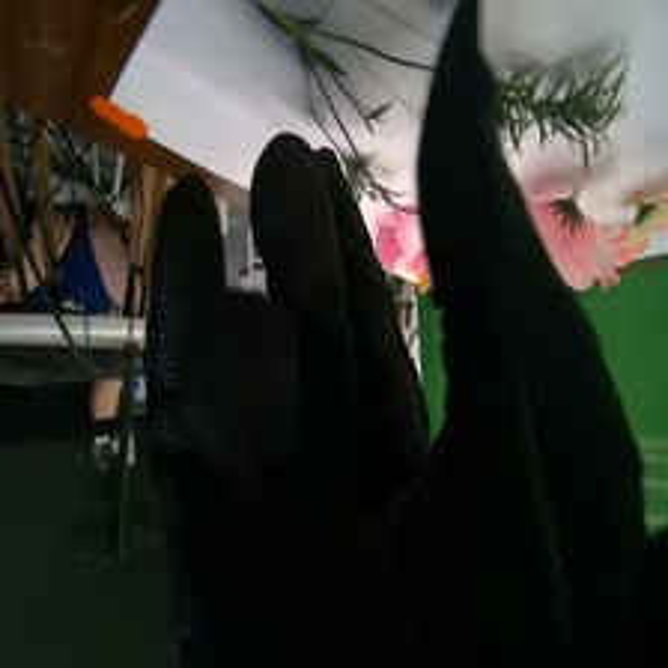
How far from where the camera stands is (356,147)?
0.534 feet

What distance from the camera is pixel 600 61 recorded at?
0.122m

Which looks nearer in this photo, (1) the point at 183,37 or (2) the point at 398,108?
(1) the point at 183,37

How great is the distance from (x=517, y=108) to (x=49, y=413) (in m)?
0.736

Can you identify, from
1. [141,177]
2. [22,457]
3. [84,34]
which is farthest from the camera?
[141,177]

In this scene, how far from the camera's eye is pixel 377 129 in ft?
0.496

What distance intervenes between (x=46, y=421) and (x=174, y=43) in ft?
2.153

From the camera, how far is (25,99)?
134mm

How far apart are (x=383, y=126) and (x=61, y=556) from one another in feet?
2.335

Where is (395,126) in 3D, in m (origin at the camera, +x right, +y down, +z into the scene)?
(0.026, -0.052, 0.151)

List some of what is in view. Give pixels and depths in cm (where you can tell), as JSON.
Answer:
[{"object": "needle-leaved sprig", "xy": [565, 102]}, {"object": "thin branching stem", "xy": [347, 93], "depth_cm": 13.3}]

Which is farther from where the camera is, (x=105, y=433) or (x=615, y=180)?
(x=105, y=433)

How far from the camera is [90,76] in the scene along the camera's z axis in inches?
4.90

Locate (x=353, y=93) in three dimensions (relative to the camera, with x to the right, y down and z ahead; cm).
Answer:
(0.6, -5.3, 13.3)

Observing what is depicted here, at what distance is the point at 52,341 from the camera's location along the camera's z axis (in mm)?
547

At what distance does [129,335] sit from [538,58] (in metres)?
0.617

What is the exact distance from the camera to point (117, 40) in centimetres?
11.2

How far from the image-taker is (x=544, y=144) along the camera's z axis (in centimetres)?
16.6
